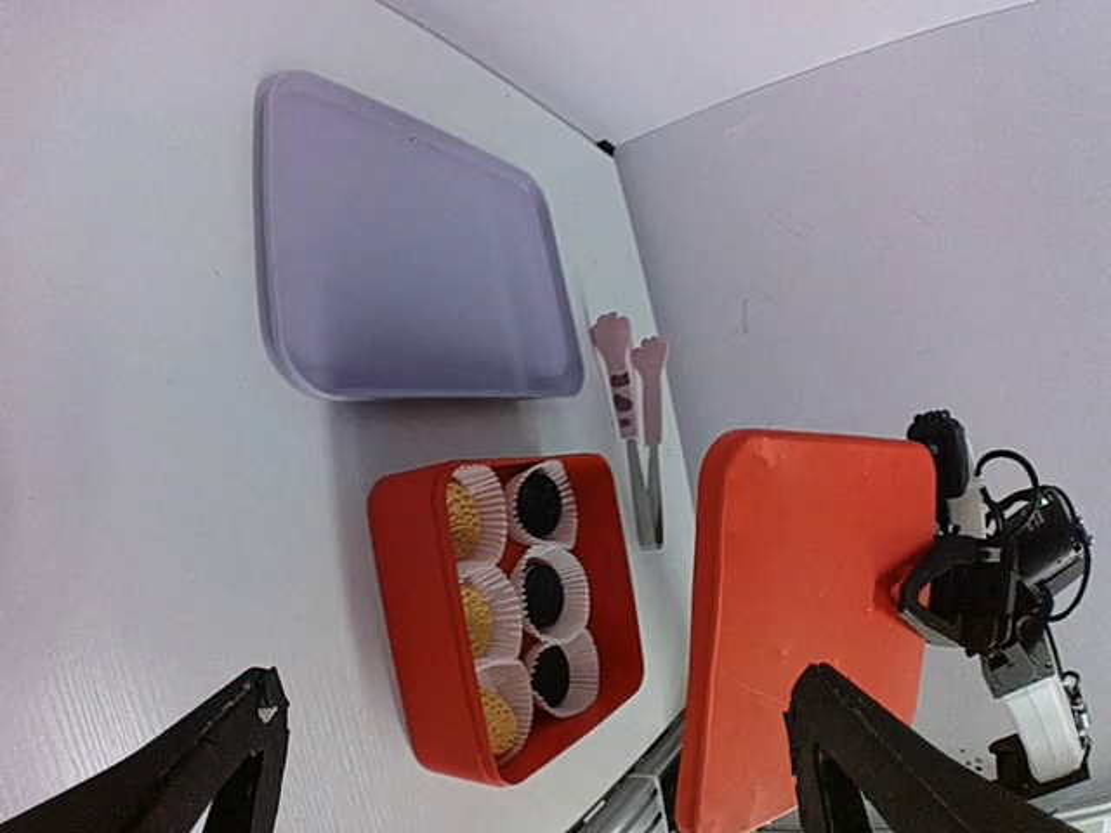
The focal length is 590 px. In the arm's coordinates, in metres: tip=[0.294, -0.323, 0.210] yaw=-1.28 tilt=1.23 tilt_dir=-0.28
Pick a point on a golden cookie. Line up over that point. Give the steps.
Golden cookie: at (507, 729)
Where the gripper would land: (136, 654)
Gap right in the image ≈ 0.216 m
Gap up in the image ≈ -0.022 m
Image right, in the arm's axes = (cos(yaw), sin(yaw)) = (cos(-1.28), sin(-1.28)) = (0.287, -0.958)
Image up, in the arm's axes = (-sin(yaw), cos(yaw)) = (0.958, 0.287)
Move = gap right × image right + gap up × image up = 0.216 × (0.287, -0.958) + (-0.022) × (0.958, 0.287) = (0.041, -0.213) m
New position = tip + move = (0.294, -0.323) + (0.041, -0.213) = (0.335, -0.536) m
Length of the move = √(0.041² + (-0.213)²) = 0.217 m
Lined up already (within 0.02 m)? 0.217 ≥ 0.02, so no
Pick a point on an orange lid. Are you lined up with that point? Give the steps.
Orange lid: at (816, 521)
Where the gripper would land: (136, 654)
Gap right in the image ≈ 0.170 m
Gap up in the image ≈ 0.068 m
Image right, in the arm's axes = (cos(yaw), sin(yaw)) = (cos(-1.28), sin(-1.28)) = (0.287, -0.958)
Image up, in the arm's axes = (-sin(yaw), cos(yaw)) = (0.958, 0.287)
Move = gap right × image right + gap up × image up = 0.170 × (0.287, -0.958) + 0.068 × (0.958, 0.287) = (0.114, -0.143) m
New position = tip + move = (0.294, -0.323) + (0.114, -0.143) = (0.408, -0.466) m
Length of the move = √(0.114² + (-0.143)²) = 0.183 m
Lined up (within 0.02 m)? 0.183 ≥ 0.02, so no
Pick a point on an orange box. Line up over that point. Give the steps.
Orange box: at (407, 507)
Where the gripper would land: (136, 654)
Gap right in the image ≈ 0.113 m
Gap up in the image ≈ 0.095 m
Image right, in the arm's axes = (cos(yaw), sin(yaw)) = (cos(-1.28), sin(-1.28)) = (0.287, -0.958)
Image up, in the arm's axes = (-sin(yaw), cos(yaw)) = (0.958, 0.287)
Move = gap right × image right + gap up × image up = 0.113 × (0.287, -0.958) + 0.095 × (0.958, 0.287) = (0.123, -0.081) m
New position = tip + move = (0.294, -0.323) + (0.123, -0.081) = (0.417, -0.404) m
Length of the move = √(0.123² + (-0.081)²) = 0.147 m
Lined up already (within 0.02 m)? 0.147 ≥ 0.02, so no
